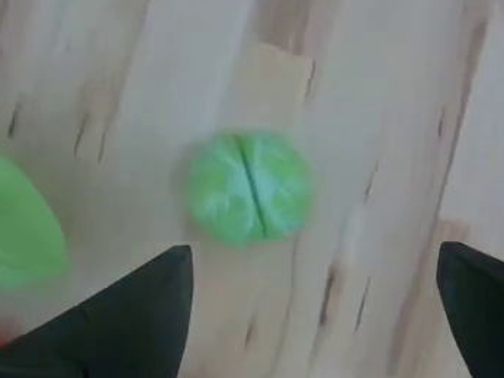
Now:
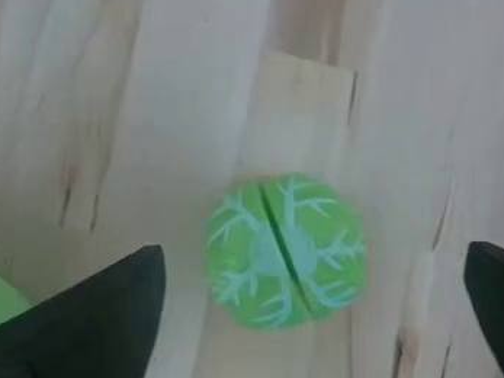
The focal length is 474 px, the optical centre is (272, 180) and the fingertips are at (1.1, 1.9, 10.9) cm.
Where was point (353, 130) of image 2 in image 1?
[309, 104]
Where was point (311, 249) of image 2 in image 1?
[271, 183]
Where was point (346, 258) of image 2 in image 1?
[296, 194]
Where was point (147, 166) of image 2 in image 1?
[146, 117]
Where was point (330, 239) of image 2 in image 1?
[285, 177]
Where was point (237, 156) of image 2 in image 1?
[217, 115]
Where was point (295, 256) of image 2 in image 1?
[259, 187]
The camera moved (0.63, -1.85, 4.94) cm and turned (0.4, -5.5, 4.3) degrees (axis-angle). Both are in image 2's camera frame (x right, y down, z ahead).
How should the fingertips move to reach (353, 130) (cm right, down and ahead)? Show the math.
Same point in image 1: (309, 104)
Lens distortion: small
With the camera's turn undone = (309, 104) rotated by (-0.4, 5.5, -4.3) degrees = (349, 102)
Disparity in y = 102 − 130 = -28 px
Pixels from centre = 102 − 180 = -78 px
Depth = (focal length × move down − pixels from centre × move ahead) / disparity = (474 × (-1.85) − (-78) × 4.94) / (-28) = (-876.9 − (-385.32)) / (-28) = -491.58 / (-28) = 17.6 cm
Right of the camera = (x − centre x) × depth / focal length = (353 − 272) × 17.6 / 474 = 3.0 cm
Down from the camera = (y − centre y) × depth / focal length = (130 − 180) × 17.6 / 474 = -1.9 cm
Offset = (right, down, depth) − fingertips = (3.0, -1.9, 17.6) − (1.1, 1.9, 10.9) = (1.9, -3.8, 6.7) cm
If I closed now, would that point be between the fingertips? no
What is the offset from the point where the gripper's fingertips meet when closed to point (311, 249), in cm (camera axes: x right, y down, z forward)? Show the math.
Same point in image 1: (271, 183)
Lens distortion: small
With the camera's turn undone = (271, 183) rotated by (-0.4, 5.5, -4.3) degrees = (317, 185)
Disparity in y = 185 − 249 = -64 px
Pixels from centre = 185 − 180 = 5 px
Depth = (focal length × move down − pixels from centre × move ahead) / disparity = (474 × (-1.85) − 5 × 4.94) / (-64) = (-876.9 − 24.7) / (-64) = -901.6 / (-64) = 14.1 cm
Right of the camera = (x − centre x) × depth / focal length = (311 − 272) × 14.1 / 474 = 1.2 cm
Down from the camera = (y − centre y) × depth / focal length = (249 − 180) × 14.1 / 474 = 2.1 cm
Offset = (right, down, depth) − fingertips = (1.2, 2.1, 14.1) − (1.1, 1.9, 10.9) = (0.1, 0.2, 3.2) cm
If I closed now, would that point be between the fingertips? no
